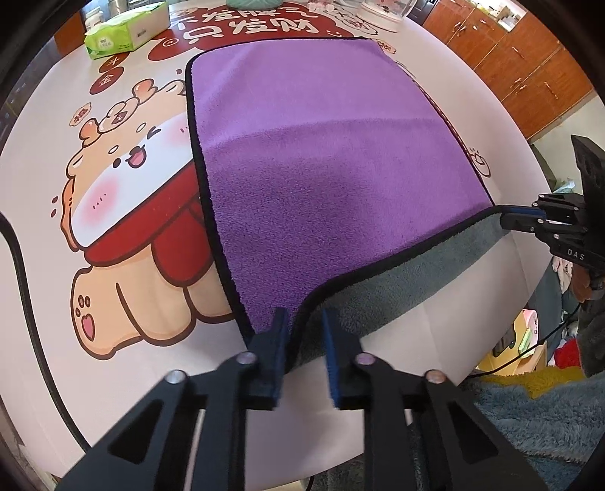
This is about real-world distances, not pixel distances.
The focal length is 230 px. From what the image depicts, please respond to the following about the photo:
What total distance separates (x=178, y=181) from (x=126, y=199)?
1.82 inches

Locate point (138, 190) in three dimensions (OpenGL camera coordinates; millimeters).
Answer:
(-122, 50, -140)

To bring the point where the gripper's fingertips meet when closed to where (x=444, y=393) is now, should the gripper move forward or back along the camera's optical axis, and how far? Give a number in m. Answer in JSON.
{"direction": "back", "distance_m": 0.075}

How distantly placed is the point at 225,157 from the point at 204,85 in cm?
10.1

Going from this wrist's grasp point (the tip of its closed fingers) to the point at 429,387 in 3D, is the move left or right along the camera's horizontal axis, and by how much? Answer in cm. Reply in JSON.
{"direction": "right", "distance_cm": 4.3}

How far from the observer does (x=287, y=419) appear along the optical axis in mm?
127

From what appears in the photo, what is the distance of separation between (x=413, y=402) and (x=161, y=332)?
142mm

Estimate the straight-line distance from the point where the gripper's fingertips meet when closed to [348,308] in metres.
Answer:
0.028

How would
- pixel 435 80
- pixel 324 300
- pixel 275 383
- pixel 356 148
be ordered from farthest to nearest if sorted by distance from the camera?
pixel 435 80, pixel 356 148, pixel 324 300, pixel 275 383

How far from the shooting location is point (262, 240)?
0.146 m

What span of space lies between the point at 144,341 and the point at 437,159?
0.302 meters

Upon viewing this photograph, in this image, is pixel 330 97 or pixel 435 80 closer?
pixel 330 97

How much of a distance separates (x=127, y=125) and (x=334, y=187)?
8.05 inches

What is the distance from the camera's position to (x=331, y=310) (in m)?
0.114

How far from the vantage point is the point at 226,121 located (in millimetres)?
159

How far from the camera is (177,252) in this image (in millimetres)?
137

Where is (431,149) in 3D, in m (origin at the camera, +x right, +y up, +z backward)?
(0.138, 0.113, -0.200)

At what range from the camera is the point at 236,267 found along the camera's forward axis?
139mm

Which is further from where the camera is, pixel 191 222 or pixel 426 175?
pixel 426 175

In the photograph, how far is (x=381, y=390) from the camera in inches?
2.40

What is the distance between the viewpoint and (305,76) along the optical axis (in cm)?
18.9

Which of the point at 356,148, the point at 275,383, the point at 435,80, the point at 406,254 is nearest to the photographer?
the point at 275,383

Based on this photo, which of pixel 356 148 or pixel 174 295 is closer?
pixel 174 295

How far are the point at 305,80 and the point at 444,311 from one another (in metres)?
0.254

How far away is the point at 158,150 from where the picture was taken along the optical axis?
14.9 centimetres

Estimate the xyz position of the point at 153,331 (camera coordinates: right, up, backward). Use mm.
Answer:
(-95, -49, -123)

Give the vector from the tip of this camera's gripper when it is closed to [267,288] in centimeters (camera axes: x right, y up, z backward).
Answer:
(-2.0, 1.5, -0.9)
